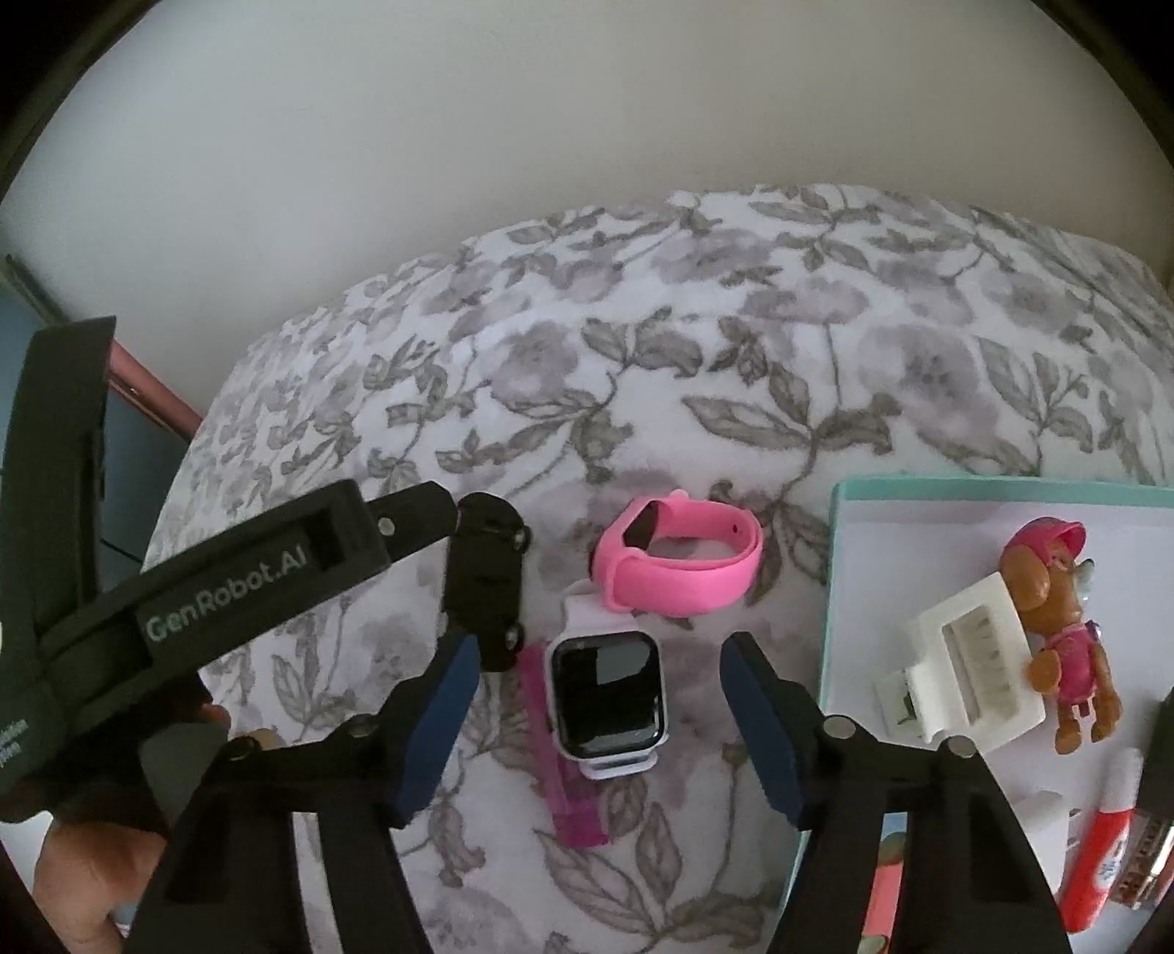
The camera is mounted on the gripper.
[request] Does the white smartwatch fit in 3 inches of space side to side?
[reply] yes
